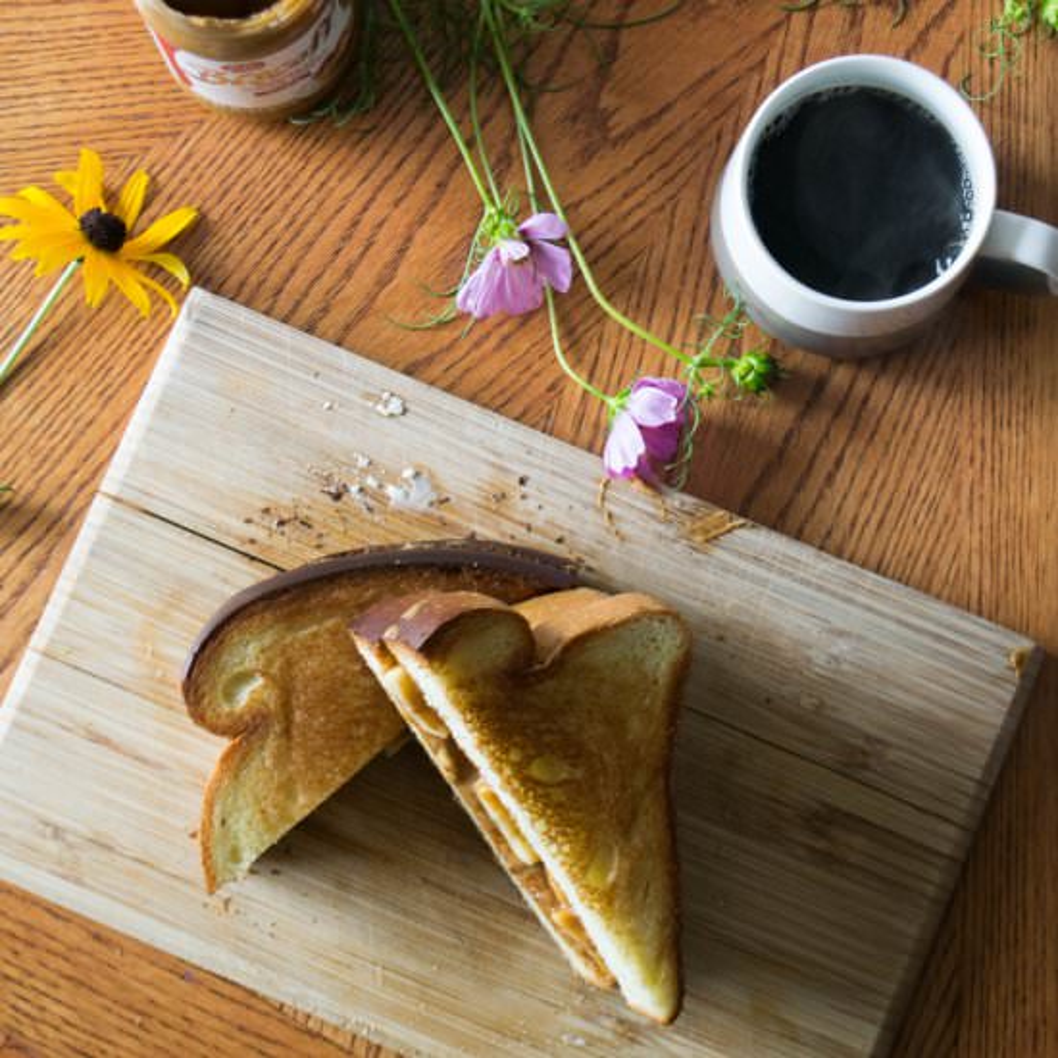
Verify: width of the black coffee seen at x=860, y=195 > 0.06 m?
(A) No
(B) Yes
Answer: B
How far does the sandwich filling seen at x=495, y=822 extend at its longest?
(A) 1.011 m
(B) 0.132 m
(C) 0.260 m
(D) 0.512 m
Answer: B
So how far away from us is the black coffee seen at x=860, y=195 in this picture?
(A) 0.698 m
(B) 1.138 m
Answer: A
